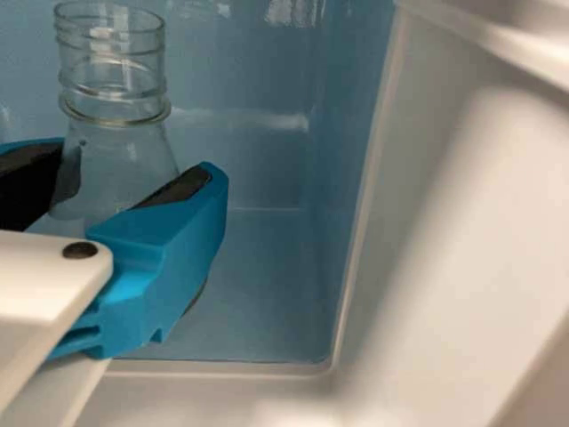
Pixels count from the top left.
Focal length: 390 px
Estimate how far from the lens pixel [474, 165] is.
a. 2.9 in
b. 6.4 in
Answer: a.
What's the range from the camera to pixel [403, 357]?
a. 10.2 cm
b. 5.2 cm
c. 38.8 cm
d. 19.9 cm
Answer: a.
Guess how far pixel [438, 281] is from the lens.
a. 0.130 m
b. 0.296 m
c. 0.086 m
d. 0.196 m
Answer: c.
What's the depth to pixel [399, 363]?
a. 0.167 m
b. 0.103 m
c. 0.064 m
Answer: b.
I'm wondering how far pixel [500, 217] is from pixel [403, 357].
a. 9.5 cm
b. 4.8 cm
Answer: b.
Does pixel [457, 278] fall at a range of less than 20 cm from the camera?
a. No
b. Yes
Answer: b.
